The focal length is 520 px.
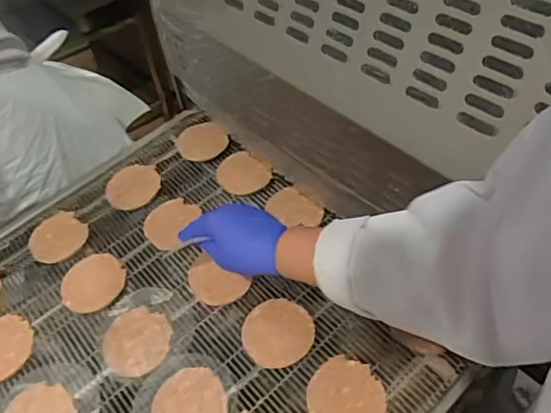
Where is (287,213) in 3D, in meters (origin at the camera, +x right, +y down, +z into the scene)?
(0.018, 0.009, 0.764)

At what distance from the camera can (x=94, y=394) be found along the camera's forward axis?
0.643 metres

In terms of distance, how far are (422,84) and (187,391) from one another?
16.95 inches

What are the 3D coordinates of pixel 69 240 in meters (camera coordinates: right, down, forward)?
(-0.304, 0.049, 0.792)

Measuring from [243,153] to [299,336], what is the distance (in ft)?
1.044

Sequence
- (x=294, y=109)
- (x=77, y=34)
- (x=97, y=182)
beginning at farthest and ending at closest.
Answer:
1. (x=77, y=34)
2. (x=97, y=182)
3. (x=294, y=109)

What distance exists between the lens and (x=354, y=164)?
0.606m

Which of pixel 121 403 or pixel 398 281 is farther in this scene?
pixel 121 403

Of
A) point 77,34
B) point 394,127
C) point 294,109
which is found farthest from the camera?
point 77,34

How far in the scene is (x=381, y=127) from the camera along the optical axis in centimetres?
53.1

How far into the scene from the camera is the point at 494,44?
1.451ft

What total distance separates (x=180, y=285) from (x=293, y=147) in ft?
0.792

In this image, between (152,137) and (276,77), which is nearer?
(276,77)

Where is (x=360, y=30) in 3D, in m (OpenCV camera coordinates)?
(0.089, -0.185, 0.538)

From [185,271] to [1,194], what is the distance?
1.487ft

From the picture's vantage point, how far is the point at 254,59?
2.130ft

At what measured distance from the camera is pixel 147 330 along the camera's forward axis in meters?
0.685

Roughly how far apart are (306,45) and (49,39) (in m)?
0.660

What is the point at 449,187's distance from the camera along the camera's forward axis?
1.472 feet

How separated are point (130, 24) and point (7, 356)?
6.166ft

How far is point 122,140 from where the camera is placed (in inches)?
40.88

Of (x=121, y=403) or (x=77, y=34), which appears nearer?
(x=121, y=403)

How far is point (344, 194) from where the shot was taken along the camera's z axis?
0.654 metres
